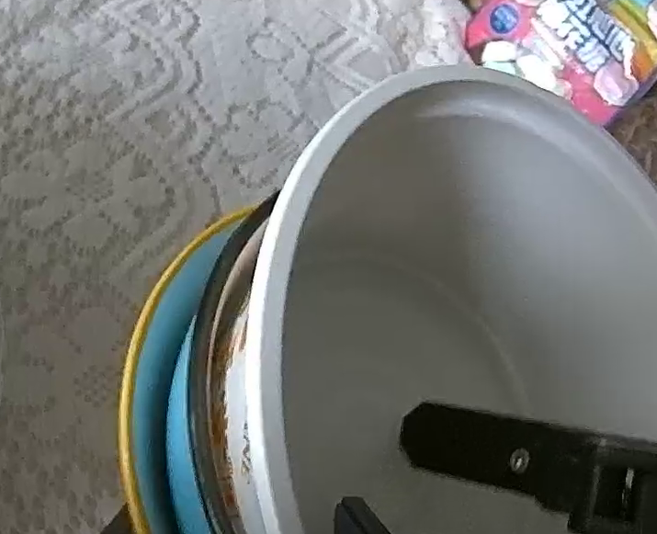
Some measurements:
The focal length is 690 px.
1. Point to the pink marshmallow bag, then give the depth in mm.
(572, 18), 407 mm
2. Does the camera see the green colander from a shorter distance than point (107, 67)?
I can't tell, because I don't see any green colander.
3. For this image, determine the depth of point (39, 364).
Around 199 mm.
